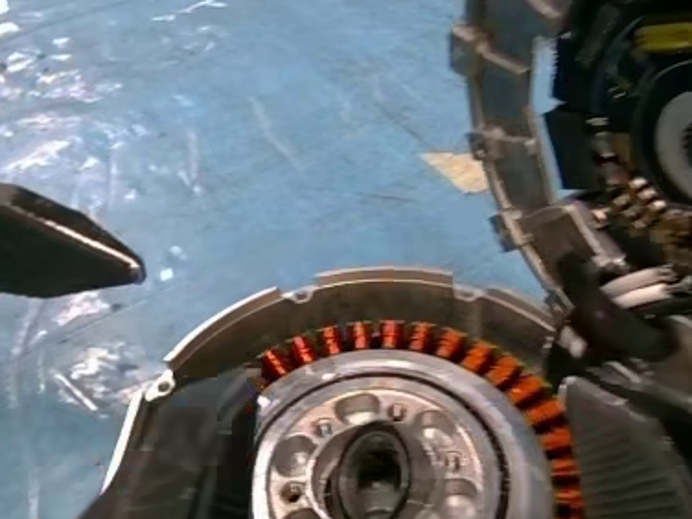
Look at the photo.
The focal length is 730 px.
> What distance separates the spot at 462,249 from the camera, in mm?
Around 203 millimeters.
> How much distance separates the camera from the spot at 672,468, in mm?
Approximately 73 millimeters.
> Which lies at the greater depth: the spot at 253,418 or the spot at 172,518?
the spot at 253,418
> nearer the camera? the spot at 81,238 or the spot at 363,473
The spot at 363,473 is in front.
